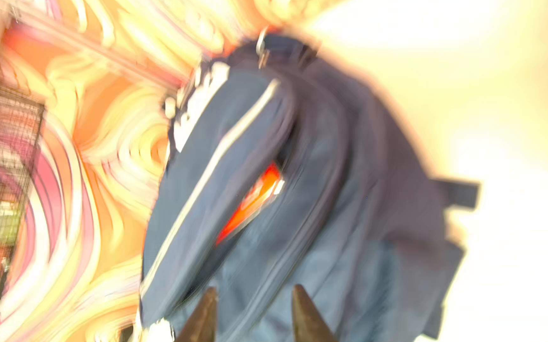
Let me know the depth of the spot at 251,201.
16.9 centimeters
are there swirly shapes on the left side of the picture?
yes, there's a colourful swirly pattern over there.
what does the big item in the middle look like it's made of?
some kind of fabric
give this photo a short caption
dark blue backpack by a swirly pattern
